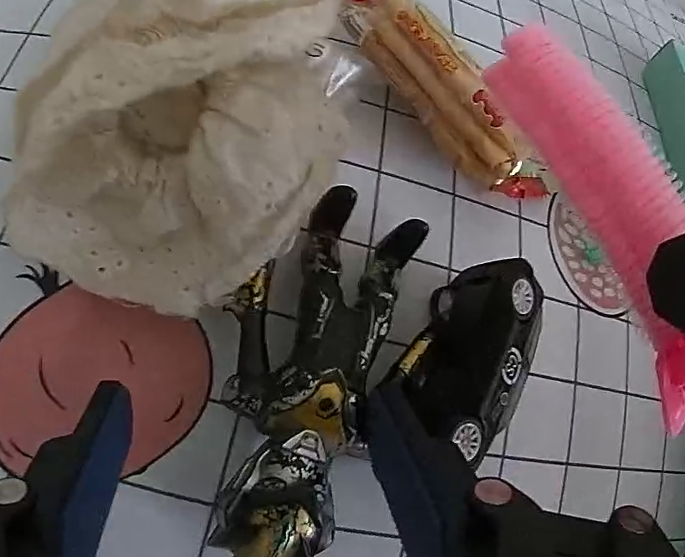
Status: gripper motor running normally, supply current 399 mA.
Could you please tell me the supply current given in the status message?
The supply current is given as 399 mA.

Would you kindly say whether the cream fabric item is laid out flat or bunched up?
The cream fabric item is bunched up.

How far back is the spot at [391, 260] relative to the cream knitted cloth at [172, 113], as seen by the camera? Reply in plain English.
About 4.5 centimetres.

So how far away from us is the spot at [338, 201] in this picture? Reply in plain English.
15.1 centimetres or so.

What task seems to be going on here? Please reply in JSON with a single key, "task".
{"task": "positioning a gripper over an action figure, apparently to pick it up"}

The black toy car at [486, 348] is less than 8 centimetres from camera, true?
no

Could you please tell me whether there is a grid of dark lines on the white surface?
Yes, there is.

